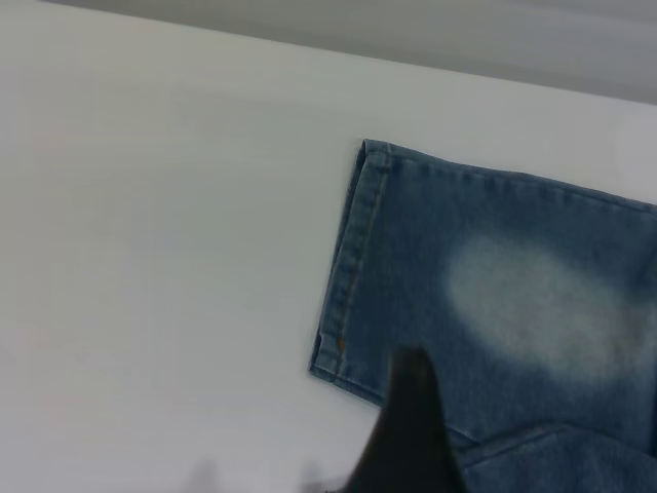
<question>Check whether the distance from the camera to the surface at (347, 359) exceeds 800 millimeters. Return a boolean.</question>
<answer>False</answer>
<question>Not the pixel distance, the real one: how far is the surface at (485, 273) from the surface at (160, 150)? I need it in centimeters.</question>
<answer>I'd say 25.4 centimeters.</answer>
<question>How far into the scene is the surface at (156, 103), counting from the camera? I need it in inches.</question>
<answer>The surface at (156, 103) sits about 18.6 inches away.</answer>
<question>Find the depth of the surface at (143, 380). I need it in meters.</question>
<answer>Approximately 0.386 meters.</answer>
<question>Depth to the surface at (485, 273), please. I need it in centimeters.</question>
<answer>The surface at (485, 273) sits about 46.9 centimeters away.</answer>
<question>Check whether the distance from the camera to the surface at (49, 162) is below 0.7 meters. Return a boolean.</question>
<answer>True</answer>
